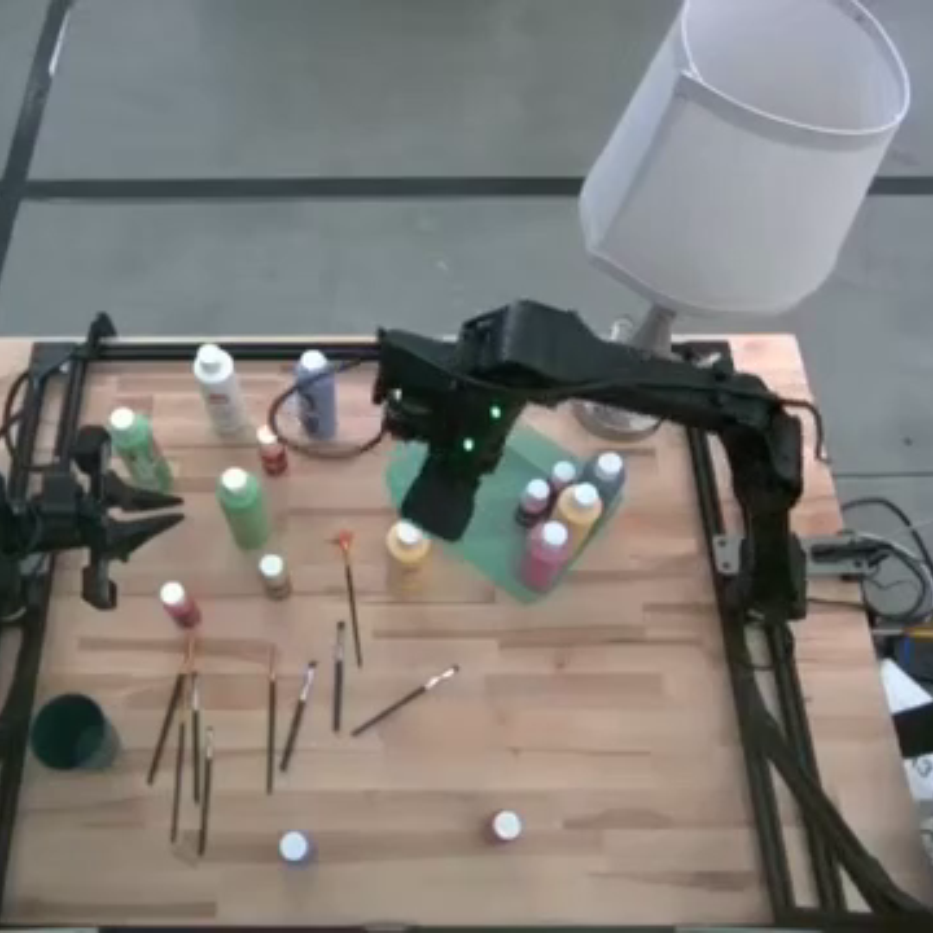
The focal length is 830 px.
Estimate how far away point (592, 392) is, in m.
0.649
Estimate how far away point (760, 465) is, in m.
0.672
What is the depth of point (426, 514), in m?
0.741
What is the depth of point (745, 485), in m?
0.689
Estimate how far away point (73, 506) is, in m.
0.776
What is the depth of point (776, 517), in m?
0.776
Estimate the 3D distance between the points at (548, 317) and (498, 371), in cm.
5.7
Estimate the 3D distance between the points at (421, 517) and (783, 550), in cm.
39.0
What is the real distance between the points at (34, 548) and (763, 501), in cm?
68.7
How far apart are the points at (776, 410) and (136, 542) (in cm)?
62.5
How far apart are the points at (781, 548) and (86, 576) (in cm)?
69.1
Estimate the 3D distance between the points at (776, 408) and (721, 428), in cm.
9.4
